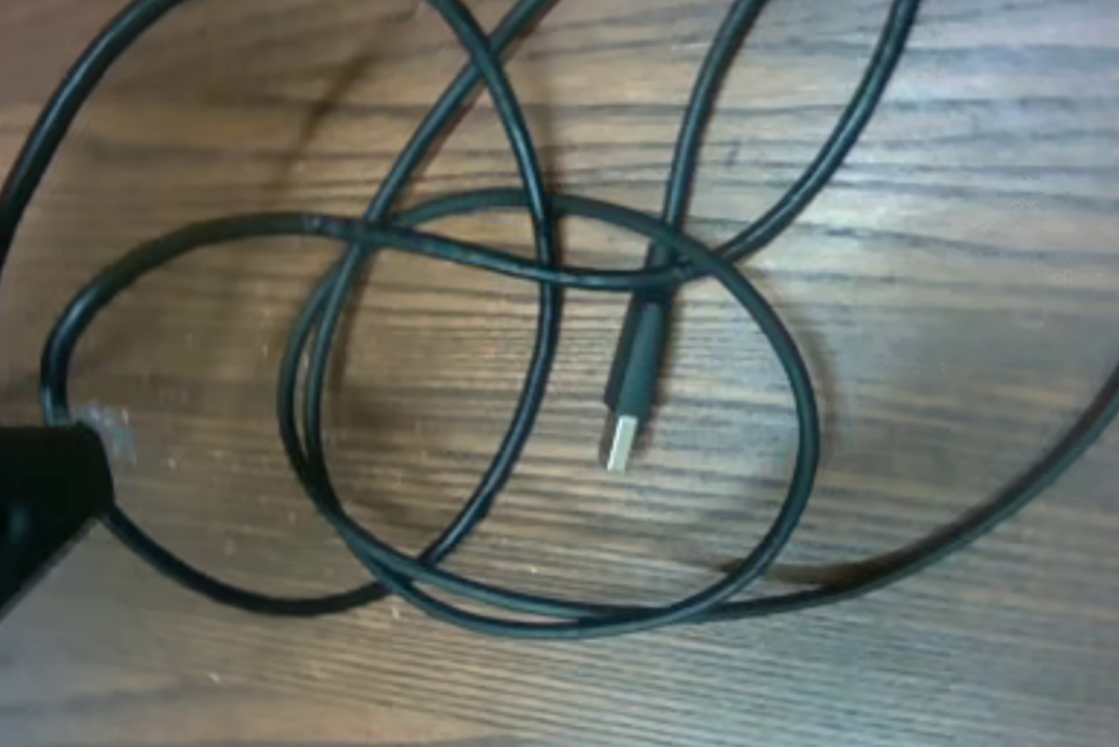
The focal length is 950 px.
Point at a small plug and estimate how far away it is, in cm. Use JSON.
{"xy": [646, 321], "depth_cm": 19.9}
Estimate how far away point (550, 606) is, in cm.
23.4
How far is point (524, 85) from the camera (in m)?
0.208
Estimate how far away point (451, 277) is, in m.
0.224
